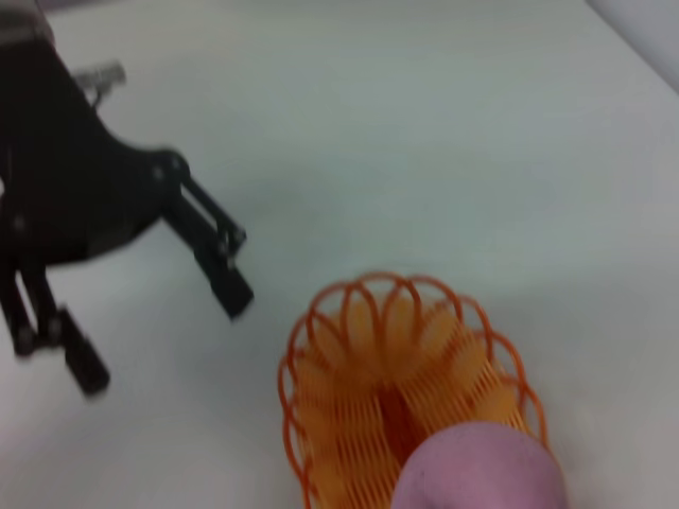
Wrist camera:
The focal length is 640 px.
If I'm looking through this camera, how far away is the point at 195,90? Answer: 561 mm.
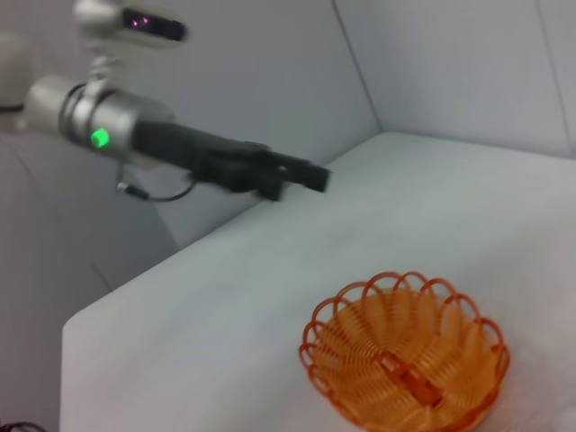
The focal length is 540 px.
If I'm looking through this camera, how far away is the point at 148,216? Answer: 1207 mm.
